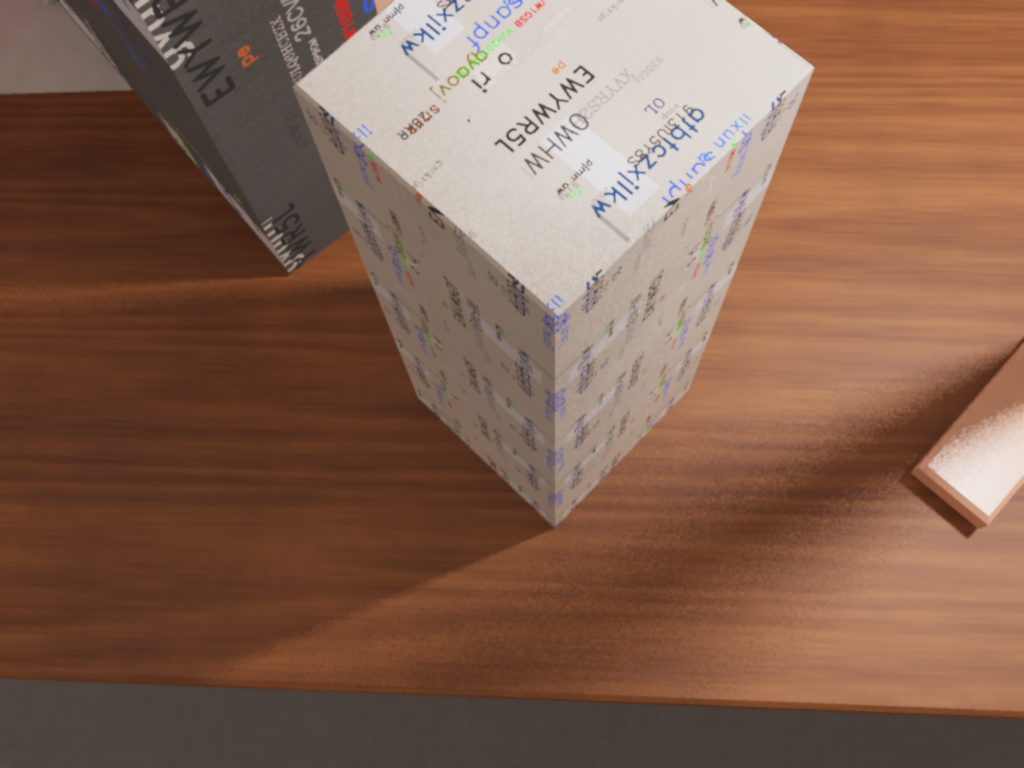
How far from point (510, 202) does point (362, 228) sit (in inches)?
2.68

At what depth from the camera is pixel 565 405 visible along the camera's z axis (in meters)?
0.25

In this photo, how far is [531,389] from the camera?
0.25m

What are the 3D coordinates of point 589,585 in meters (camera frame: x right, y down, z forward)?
(0.028, 0.072, 0.379)

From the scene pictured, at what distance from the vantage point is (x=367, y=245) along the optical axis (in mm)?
266

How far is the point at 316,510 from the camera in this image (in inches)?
15.39

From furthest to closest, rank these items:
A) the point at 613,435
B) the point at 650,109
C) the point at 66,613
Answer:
the point at 66,613 → the point at 613,435 → the point at 650,109

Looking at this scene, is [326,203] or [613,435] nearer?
[613,435]

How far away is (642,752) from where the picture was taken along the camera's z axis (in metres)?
1.14

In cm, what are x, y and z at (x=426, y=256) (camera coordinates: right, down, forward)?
(-1.8, -2.7, 22.9)

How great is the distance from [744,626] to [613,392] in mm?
132

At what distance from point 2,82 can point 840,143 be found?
352 millimetres

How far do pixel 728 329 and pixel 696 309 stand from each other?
0.390ft

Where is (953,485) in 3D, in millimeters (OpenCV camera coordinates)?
(154, 35, 372)

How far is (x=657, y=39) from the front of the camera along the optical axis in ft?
0.68

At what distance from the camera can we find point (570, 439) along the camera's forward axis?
28.5 centimetres

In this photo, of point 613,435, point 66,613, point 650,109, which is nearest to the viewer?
point 650,109

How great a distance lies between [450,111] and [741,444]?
22.4 centimetres

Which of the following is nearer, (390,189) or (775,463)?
(390,189)

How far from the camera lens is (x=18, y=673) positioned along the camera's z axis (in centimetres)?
37.7

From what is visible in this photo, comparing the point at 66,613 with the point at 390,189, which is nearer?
the point at 390,189

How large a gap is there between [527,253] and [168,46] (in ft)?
0.47

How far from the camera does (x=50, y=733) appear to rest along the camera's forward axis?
117.0cm
